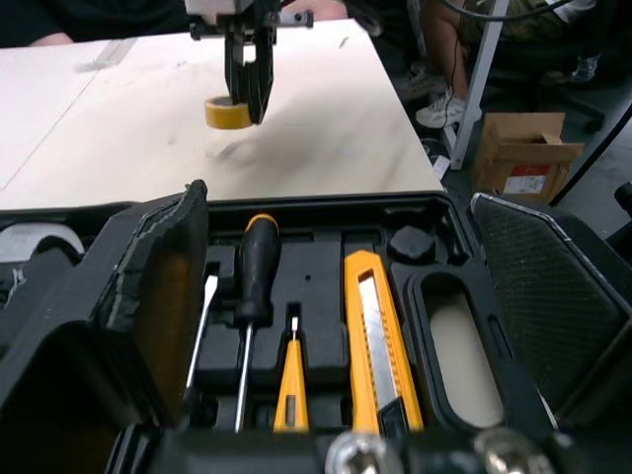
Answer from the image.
**Question:** How much jaw opening does the roll seen at column 229, row 112 require in inches? Reply in plain English.
**Answer:** I'd say 1.4in.

**Question:** How far does the cardboard box seen at column 527, row 154 sit from the roll seen at column 229, row 112 in inches? Reply in plain English.
**Answer:** Roughly 44.9in.

